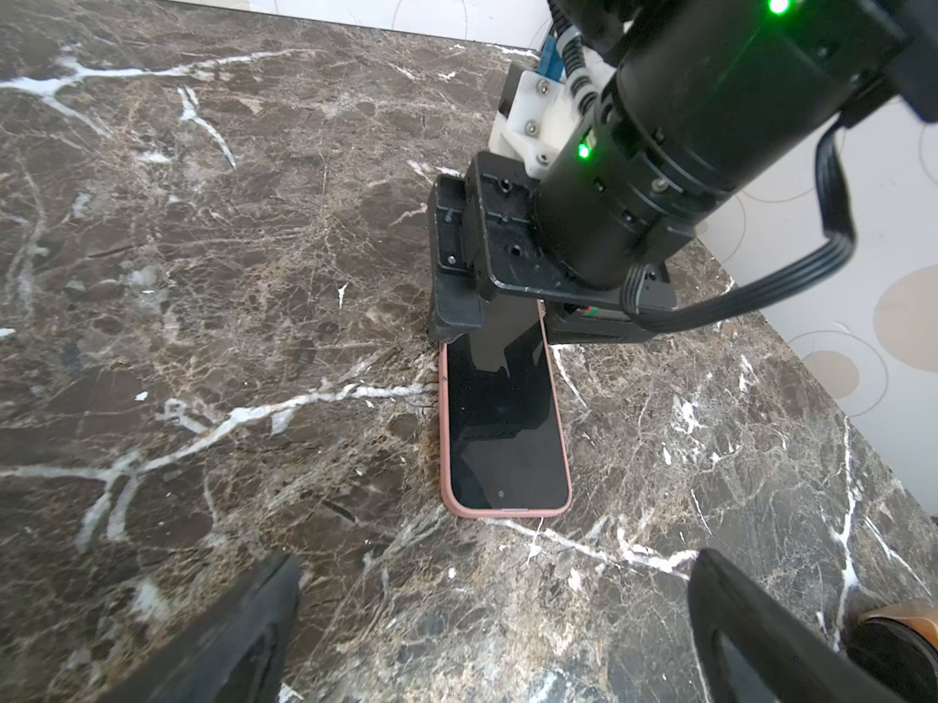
tool-frame up/down offset to the brown jar at (937, 645) = 0.16 m down.
the pink phone case at (444, 433) distance (gripper tips) = 0.12 m.
the brown jar at (937, 645) horizontal side vs hand = Right.
the brown jar at (937, 645) depth along approach from the gripper tips = 0.07 m.
